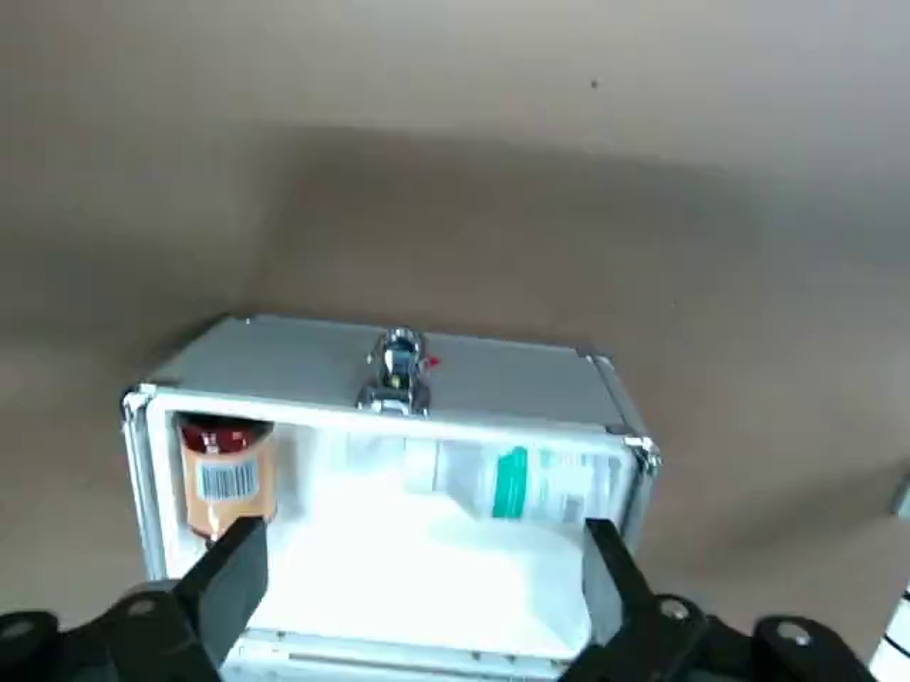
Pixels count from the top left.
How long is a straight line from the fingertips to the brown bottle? The fingertips are 144mm from the brown bottle.
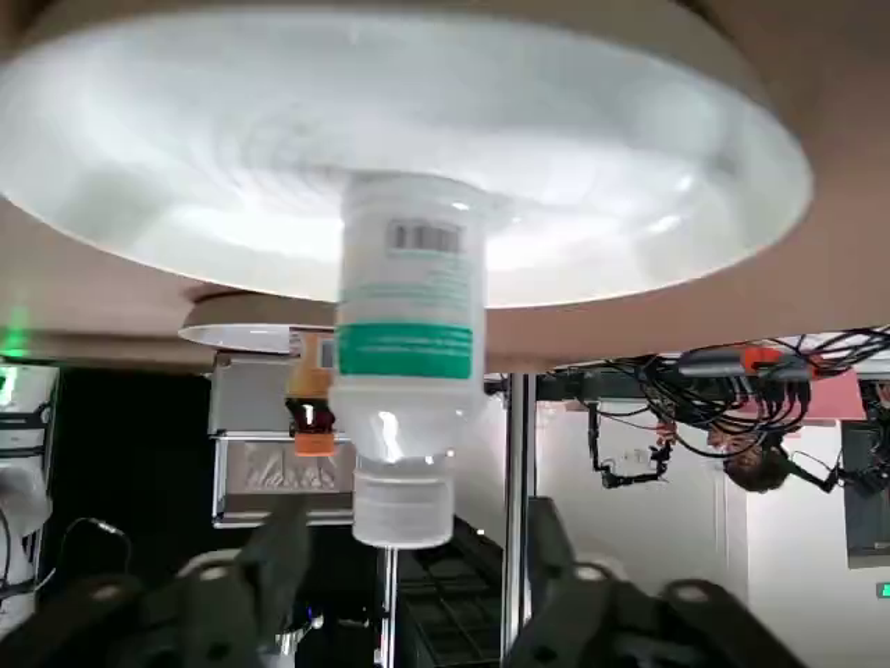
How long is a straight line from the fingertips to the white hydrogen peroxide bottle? The fingertips are 41mm from the white hydrogen peroxide bottle.
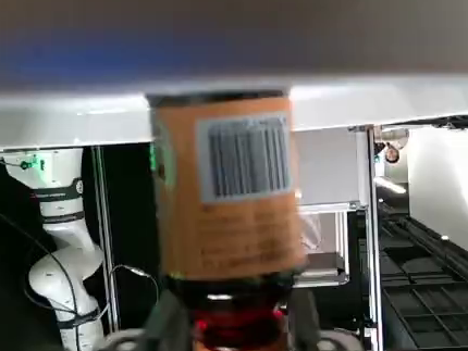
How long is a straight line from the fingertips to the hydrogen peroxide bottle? The fingertips are 55mm from the hydrogen peroxide bottle.
